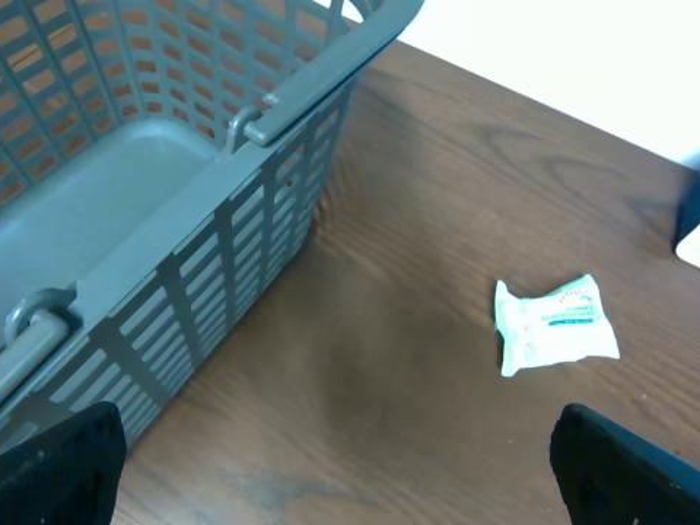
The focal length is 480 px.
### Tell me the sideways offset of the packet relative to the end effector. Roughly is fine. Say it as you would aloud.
Right twenty centimetres

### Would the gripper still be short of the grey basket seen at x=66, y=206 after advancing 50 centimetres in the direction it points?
No

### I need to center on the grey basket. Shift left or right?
Left

